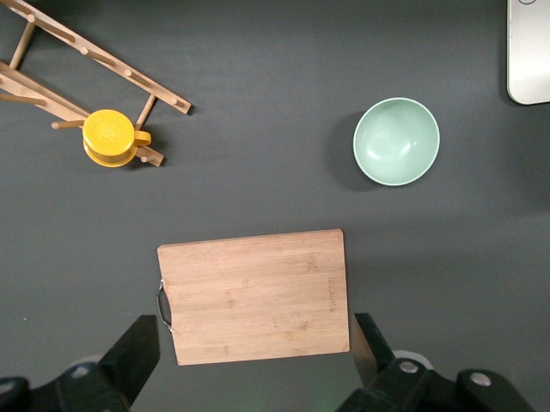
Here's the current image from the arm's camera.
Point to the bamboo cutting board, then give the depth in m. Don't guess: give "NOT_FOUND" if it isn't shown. <255, 296>, 0.609 meters
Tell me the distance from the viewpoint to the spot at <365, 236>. 0.601 meters
